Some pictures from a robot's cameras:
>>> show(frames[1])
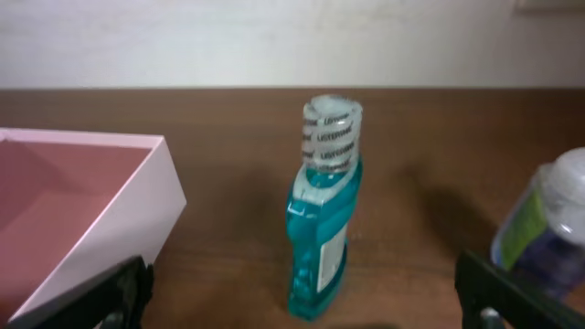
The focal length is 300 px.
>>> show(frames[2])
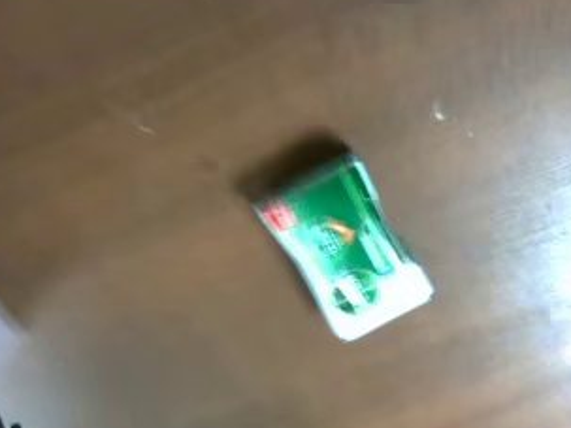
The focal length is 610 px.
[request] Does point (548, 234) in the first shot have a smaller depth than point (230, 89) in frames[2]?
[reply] Yes
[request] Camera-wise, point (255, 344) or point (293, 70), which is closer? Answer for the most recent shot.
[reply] point (293, 70)
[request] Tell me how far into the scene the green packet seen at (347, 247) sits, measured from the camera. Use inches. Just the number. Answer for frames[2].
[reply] 12.1
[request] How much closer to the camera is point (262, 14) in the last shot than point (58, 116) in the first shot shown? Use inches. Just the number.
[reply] 9.4
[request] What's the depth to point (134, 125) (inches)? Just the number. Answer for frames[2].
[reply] 12.5
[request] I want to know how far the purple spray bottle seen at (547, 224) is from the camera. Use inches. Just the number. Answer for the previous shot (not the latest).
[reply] 7.8
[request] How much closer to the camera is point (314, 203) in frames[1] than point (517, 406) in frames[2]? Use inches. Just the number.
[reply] 8.4
